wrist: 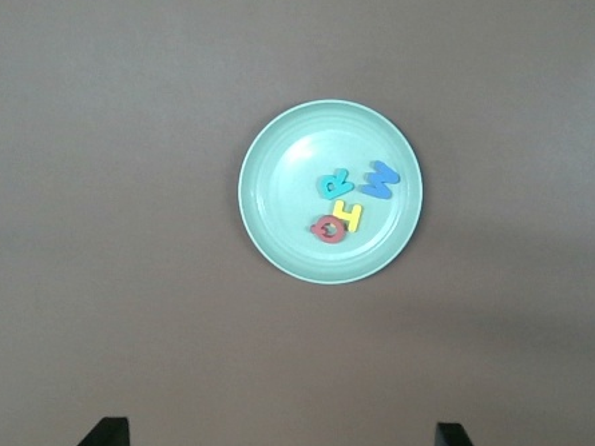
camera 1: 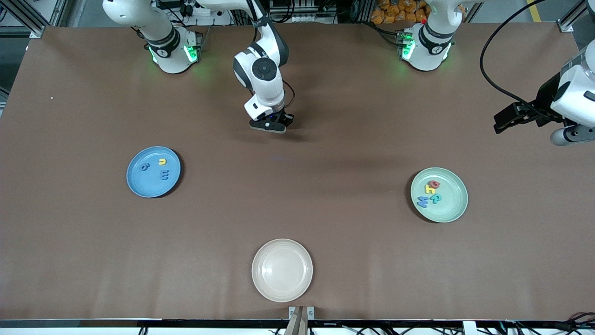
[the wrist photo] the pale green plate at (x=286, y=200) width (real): 20.0 centimeters.
